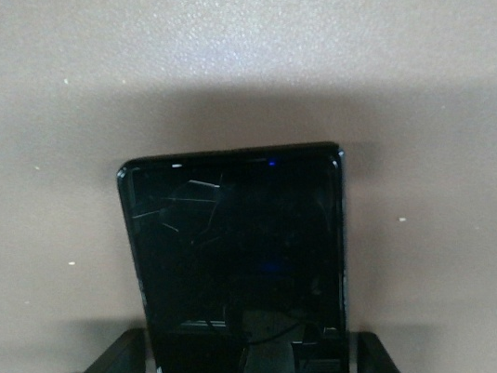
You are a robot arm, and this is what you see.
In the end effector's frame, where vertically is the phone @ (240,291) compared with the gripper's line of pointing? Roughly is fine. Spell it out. Four centimetres up
